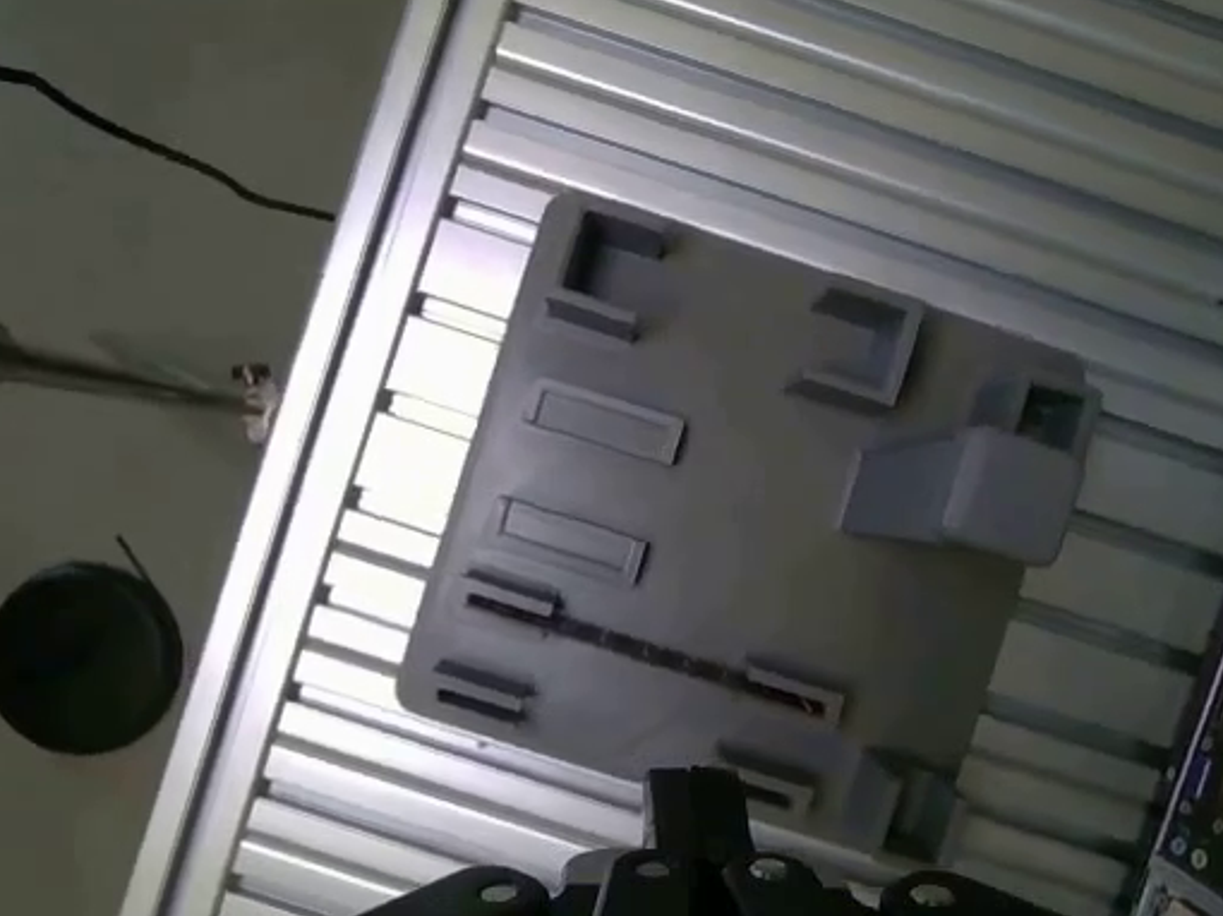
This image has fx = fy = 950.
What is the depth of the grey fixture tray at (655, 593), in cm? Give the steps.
True size ≈ 21.6 cm
Opposite edges: (473, 446), (1011, 614)
Size in pixels = sqrt((1011 - 473)^2 + (614 - 446)^2) = 564 px
Depth = focal length * true size / size in pixels = 950 * 21.6 / 564 = 36.4 cm
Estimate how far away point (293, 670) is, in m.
0.371
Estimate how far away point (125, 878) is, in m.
1.195
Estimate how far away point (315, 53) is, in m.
1.159
